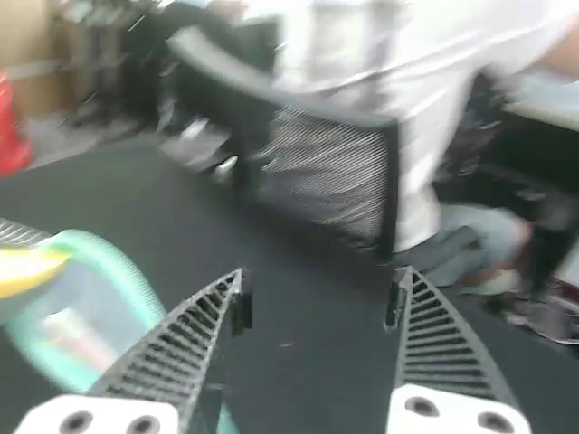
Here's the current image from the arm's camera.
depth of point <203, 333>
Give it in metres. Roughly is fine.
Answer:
0.10 metres
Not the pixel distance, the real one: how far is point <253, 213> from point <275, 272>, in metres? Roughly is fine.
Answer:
0.12 metres
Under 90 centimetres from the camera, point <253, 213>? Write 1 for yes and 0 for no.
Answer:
1
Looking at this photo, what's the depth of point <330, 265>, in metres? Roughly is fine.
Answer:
0.49 metres
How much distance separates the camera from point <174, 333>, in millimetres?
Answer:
98 millimetres
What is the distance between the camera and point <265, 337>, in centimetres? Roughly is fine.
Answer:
40 centimetres
